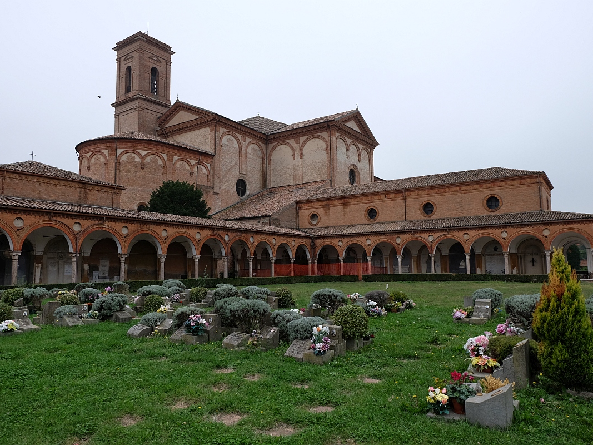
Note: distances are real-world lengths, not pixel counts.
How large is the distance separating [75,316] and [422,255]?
26.9m

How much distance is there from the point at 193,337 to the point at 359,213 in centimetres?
2697

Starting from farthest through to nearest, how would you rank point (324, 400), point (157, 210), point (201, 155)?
point (201, 155), point (157, 210), point (324, 400)

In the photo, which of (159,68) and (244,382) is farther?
(159,68)

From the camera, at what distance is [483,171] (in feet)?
101

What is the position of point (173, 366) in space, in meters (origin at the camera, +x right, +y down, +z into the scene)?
(-1.94, 2.26, 6.54)

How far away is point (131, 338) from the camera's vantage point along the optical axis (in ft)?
28.7

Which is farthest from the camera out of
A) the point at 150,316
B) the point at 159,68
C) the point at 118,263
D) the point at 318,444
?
the point at 159,68

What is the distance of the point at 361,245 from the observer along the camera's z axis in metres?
32.2

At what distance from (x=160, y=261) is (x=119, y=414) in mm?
20019

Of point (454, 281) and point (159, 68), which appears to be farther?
point (159, 68)

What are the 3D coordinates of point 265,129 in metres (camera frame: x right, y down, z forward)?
(-3.23, -9.58, 43.44)

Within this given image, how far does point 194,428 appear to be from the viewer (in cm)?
427

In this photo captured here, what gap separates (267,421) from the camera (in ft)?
14.6

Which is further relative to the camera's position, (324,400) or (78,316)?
(78,316)

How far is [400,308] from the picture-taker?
505 inches

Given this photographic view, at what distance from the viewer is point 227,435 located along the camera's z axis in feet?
13.4

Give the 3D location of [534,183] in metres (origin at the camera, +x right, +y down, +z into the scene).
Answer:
(15.56, -2.57, 27.85)

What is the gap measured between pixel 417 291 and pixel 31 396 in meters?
17.3

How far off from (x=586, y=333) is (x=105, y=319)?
10739mm

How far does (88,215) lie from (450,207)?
23.8 metres

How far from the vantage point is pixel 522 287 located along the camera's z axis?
65.5 ft

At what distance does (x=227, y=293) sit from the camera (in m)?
12.1
